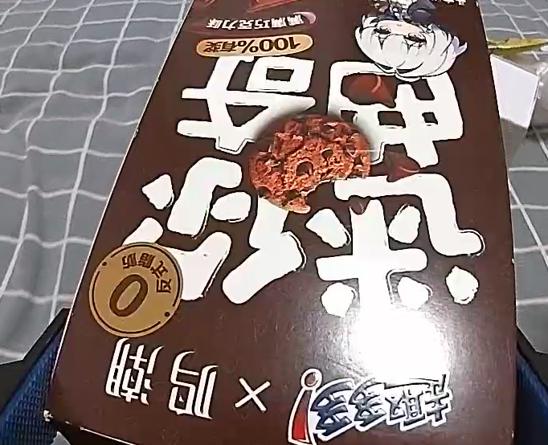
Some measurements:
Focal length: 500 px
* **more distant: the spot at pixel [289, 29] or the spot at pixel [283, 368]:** spot at pixel [289, 29]
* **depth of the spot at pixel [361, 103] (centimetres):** 11.2
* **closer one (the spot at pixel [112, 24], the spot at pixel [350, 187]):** spot at pixel [350, 187]
